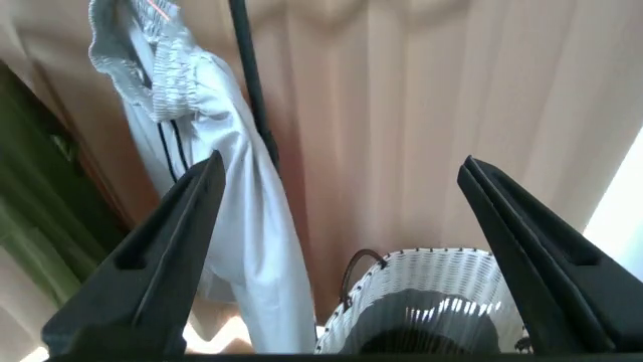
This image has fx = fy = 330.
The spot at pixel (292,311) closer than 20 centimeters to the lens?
No
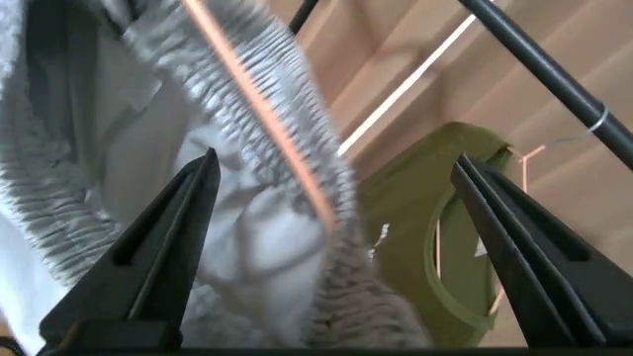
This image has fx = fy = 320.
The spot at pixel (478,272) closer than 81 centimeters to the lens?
Yes
